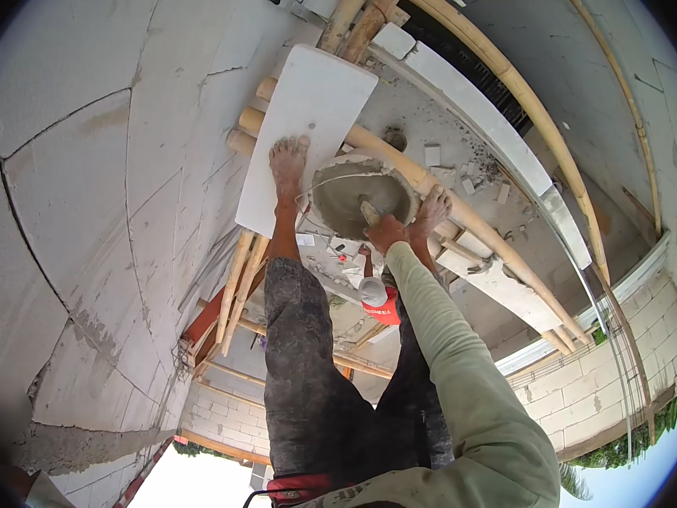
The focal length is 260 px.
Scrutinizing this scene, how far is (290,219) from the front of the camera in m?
0.62

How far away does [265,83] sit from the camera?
1.849 feet

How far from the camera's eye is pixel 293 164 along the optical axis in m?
0.60

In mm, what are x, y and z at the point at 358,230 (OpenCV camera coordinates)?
(52, -62, 679)

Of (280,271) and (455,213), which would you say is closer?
(280,271)

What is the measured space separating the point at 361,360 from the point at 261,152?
6.088 feet

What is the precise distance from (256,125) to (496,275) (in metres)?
1.01

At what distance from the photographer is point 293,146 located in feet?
1.92

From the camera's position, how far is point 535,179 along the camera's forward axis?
61.0 centimetres

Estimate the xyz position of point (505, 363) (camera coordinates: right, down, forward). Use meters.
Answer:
(1.326, 0.859, 1.603)

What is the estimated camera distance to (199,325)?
1.49 metres

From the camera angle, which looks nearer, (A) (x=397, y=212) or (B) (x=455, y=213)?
(A) (x=397, y=212)

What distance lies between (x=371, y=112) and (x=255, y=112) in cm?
191.6

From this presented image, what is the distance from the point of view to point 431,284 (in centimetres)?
40.4

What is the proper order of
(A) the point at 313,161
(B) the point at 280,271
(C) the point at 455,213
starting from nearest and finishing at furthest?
(B) the point at 280,271 < (A) the point at 313,161 < (C) the point at 455,213

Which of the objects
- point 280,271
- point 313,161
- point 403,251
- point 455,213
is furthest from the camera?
point 455,213

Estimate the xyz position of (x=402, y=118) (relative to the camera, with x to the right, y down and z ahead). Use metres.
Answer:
(0.612, -1.293, 2.186)

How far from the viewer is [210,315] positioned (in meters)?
1.59

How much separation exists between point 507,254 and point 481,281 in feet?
0.53

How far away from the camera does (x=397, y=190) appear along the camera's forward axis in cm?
64.8

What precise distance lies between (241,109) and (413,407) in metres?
0.85

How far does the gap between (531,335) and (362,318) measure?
2789mm

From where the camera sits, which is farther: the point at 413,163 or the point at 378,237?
the point at 413,163
